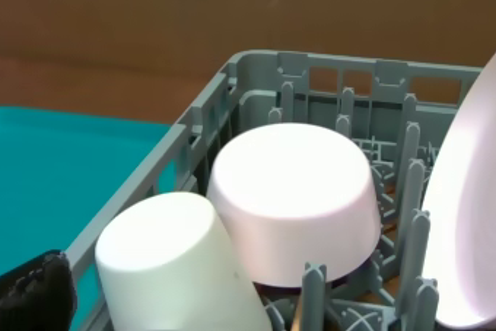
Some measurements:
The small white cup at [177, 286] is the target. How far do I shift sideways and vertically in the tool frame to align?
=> 5.2 cm left, 8.3 cm down
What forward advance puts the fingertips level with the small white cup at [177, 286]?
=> Approximately 7.9 cm
